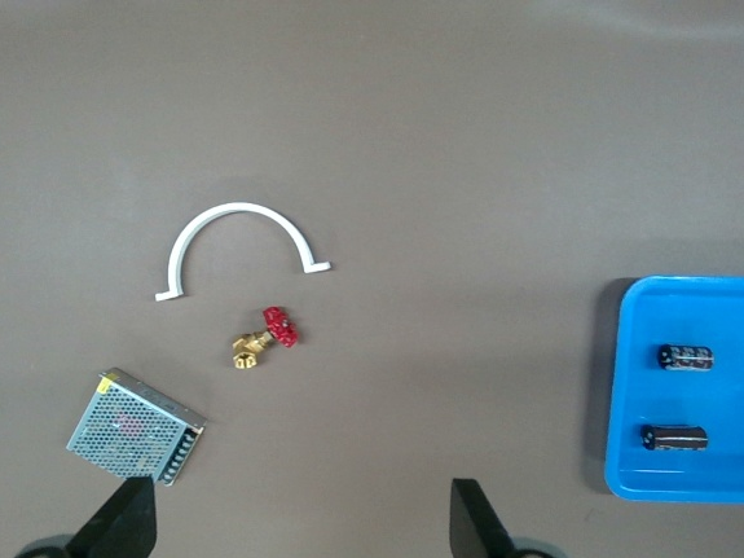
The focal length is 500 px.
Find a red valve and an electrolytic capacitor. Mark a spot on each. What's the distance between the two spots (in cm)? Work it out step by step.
Red valve: pixel (282, 329), depth ~ 54.9 cm
Electrolytic capacitor: pixel (673, 356), depth ~ 56.5 cm
Offset across the image ~ 44.3 cm
Depth offset = 56.5 - 54.9 = 1.6 cm
Distance = sqrt(offset across the image**2 + depth offset**2) = sqrt(44.3**2 + 1.6**2) = 44.3 cm
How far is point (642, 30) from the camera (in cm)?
55.1
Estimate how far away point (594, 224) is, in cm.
57.6
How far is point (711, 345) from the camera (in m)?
0.590
